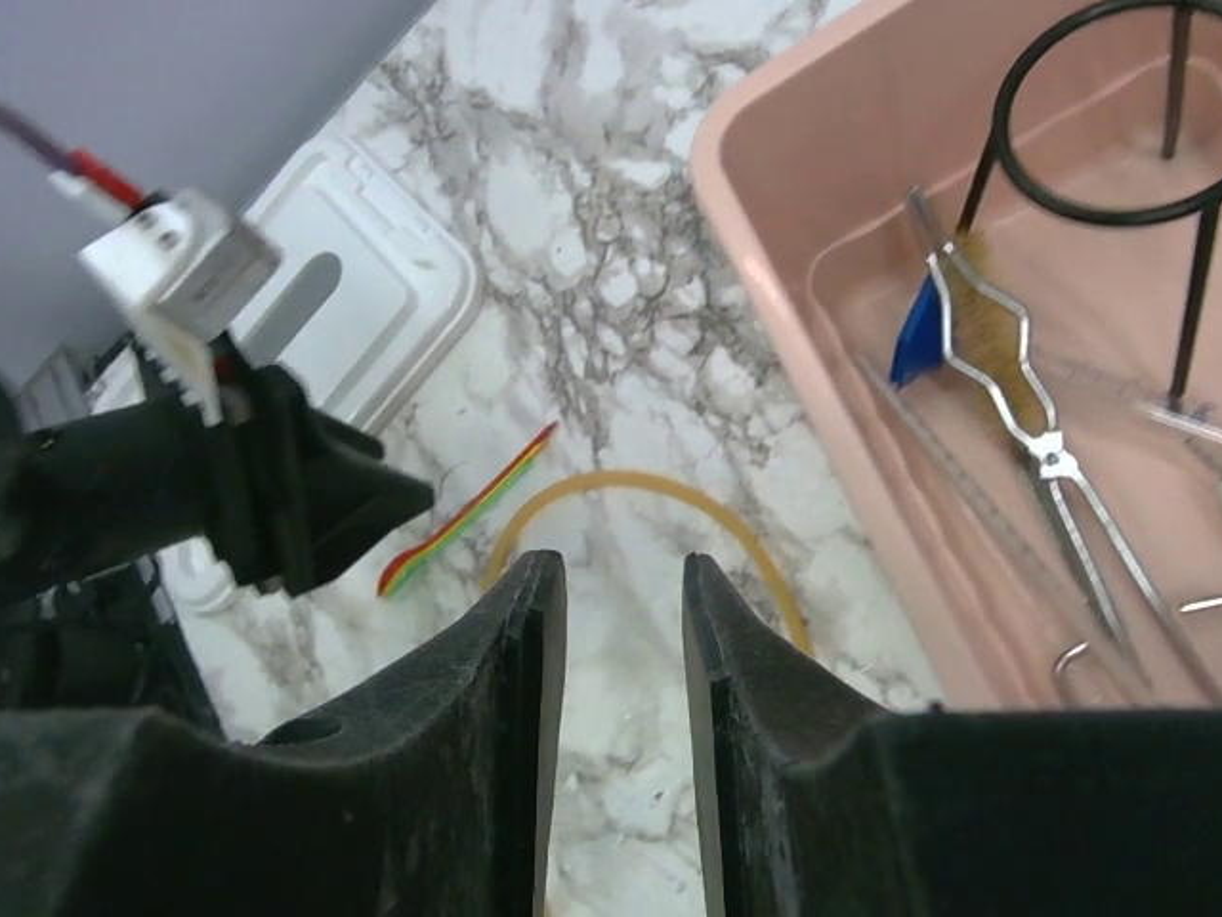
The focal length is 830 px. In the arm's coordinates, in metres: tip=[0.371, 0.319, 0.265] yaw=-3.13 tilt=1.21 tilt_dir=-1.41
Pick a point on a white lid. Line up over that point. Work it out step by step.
White lid: pixel (363, 310)
Going straight down, the gripper lands at: (851, 664)
Offset right in the picture ≈ -0.281 m
Offset up in the picture ≈ 0.225 m
Picture right, in the arm's axes = (cos(yaw), sin(yaw)) = (cos(-3.13), sin(-3.13)) = (-1.000, -0.012)
Picture up, in the arm's axes = (-sin(yaw), cos(yaw)) = (0.012, -1.000)
Move = offset right · picture right + offset up · picture up = -0.281 · (-1.000, -0.012) + 0.225 · (0.012, -1.000) = (0.284, -0.222) m
New position = tip + move = (0.371, 0.319) + (0.284, -0.222) = (0.655, 0.097) m
Distance to move = √(0.284² + (-0.222)²) = 0.360 m
Lined up to begin with (within 0.02 m)? 0.360 ≥ 0.02, so no
